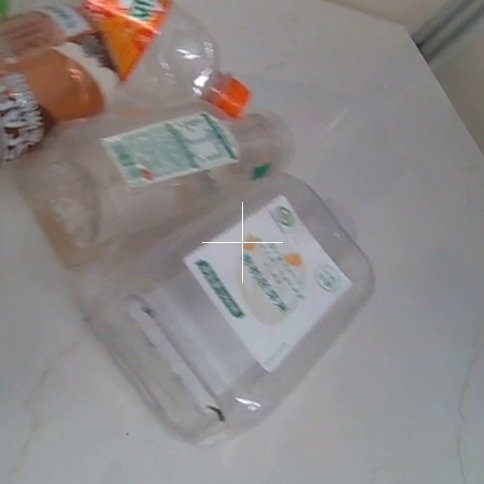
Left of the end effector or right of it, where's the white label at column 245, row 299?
right
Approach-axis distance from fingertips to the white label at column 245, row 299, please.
14.1 centimeters
